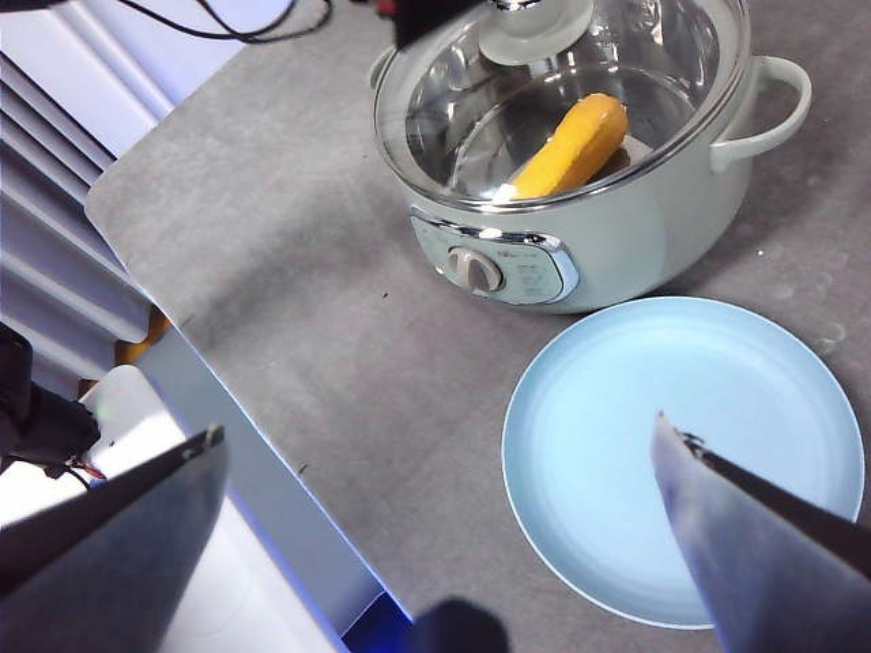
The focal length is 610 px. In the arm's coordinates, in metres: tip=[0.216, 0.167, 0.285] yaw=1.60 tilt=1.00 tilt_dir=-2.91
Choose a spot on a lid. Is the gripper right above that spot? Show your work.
Lid: at (449, 108)
Where the gripper would land: (583, 633)
Gap right in the image ~ -0.050 m
Gap up in the image ~ 0.351 m
Image right, in the arm's axes = (cos(yaw), sin(yaw)) = (cos(1.60), sin(1.60)) = (-0.029, 1.000)
Image up, in the arm's axes = (-sin(yaw), cos(yaw)) = (-1.000, -0.029)
Move = gap right * image right + gap up * image up = -0.050 * (-0.029, 1.000) + 0.351 * (-1.000, -0.029) = (-0.350, -0.060) m
Target = tip + move = (0.216, 0.167) + (-0.350, -0.060) = (-0.134, 0.107) m
Length of the move = sqrt((-0.350)**2 + (-0.060)**2) = 0.355 m
Lined up (within 0.02 m)? 0.355 >= 0.02, so no
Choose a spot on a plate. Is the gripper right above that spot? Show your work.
Plate: at (613, 422)
Where the gripper would land: (583, 633)
Gap right in the image ~ 0.035 m
Gap up in the image ~ 0.122 m
Image right, in the arm's axes = (cos(yaw), sin(yaw)) = (cos(1.60), sin(1.60)) = (-0.029, 1.000)
Image up, in the arm's axes = (-sin(yaw), cos(yaw)) = (-1.000, -0.029)
Move = gap right * image right + gap up * image up = 0.035 * (-0.029, 1.000) + 0.122 * (-1.000, -0.029) = (-0.123, 0.031) m
Target = tip + move = (0.216, 0.167) + (-0.123, 0.031) = (0.093, 0.198) m
Length of the move = sqrt((-0.123)**2 + 0.031**2) = 0.127 m
Lined up (within 0.02 m)? 0.127 >= 0.02, so no
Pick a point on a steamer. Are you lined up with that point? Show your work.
Steamer: at (641, 240)
Where the gripper would land: (583, 633)
Gap right in the image ~ 0.068 m
Gap up in the image ~ 0.198 m
Image right, in the arm's axes = (cos(yaw), sin(yaw)) = (cos(1.60), sin(1.60)) = (-0.029, 1.000)
Image up, in the arm's axes = (-sin(yaw), cos(yaw)) = (-1.000, -0.029)
Move = gap right * image right + gap up * image up = 0.068 * (-0.029, 1.000) + 0.198 * (-1.000, -0.029) = (-0.200, 0.062) m
Target = tip + move = (0.216, 0.167) + (-0.200, 0.062) = (0.016, 0.229) m
Length of the move = sqrt((-0.200)**2 + 0.062**2) = 0.209 m
Lined up (within 0.02 m)? 0.209 >= 0.02, so no
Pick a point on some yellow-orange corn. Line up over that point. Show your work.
Yellow-orange corn: at (574, 143)
Where the gripper would land: (583, 633)
Gap right in the image ~ 0.038 m
Gap up in the image ~ 0.285 m
Image right, in the arm's axes = (cos(yaw), sin(yaw)) = (cos(1.60), sin(1.60)) = (-0.029, 1.000)
Image up, in the arm's axes = (-sin(yaw), cos(yaw)) = (-1.000, -0.029)
Move = gap right * image right + gap up * image up = 0.038 * (-0.029, 1.000) + 0.285 * (-1.000, -0.029) = (-0.286, 0.030) m
Target = tip + move = (0.216, 0.167) + (-0.286, 0.030) = (-0.070, 0.197) m
Length of the move = sqrt((-0.286)**2 + 0.030**2) = 0.288 m
Already lined up (within 0.02 m)? 0.288 >= 0.02, so no
